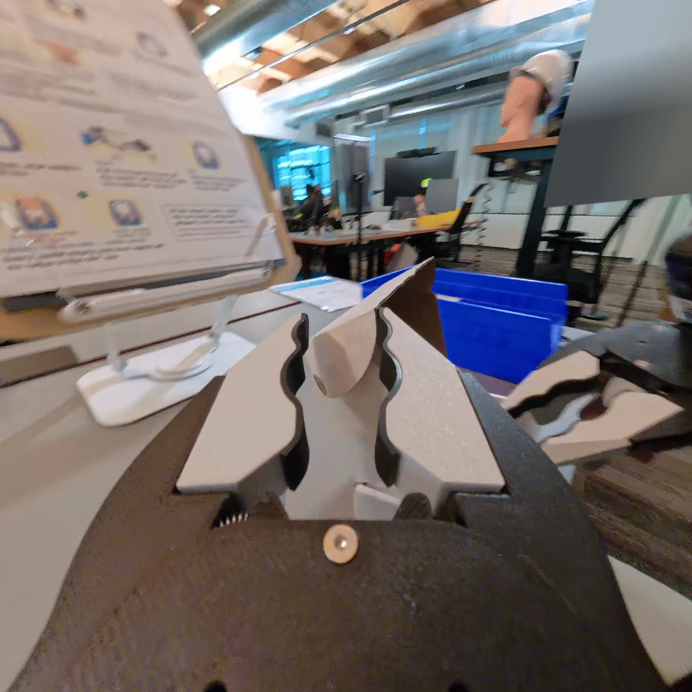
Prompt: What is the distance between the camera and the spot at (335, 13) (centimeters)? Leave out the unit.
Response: 397.1

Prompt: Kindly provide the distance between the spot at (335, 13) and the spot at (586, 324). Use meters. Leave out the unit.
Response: 5.115

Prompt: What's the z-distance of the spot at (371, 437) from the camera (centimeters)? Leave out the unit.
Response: 30.9

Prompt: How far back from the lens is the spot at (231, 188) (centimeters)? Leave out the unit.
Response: 37.5

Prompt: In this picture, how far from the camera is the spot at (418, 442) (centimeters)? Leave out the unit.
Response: 7.3

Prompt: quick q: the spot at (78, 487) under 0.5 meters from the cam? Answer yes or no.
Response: yes

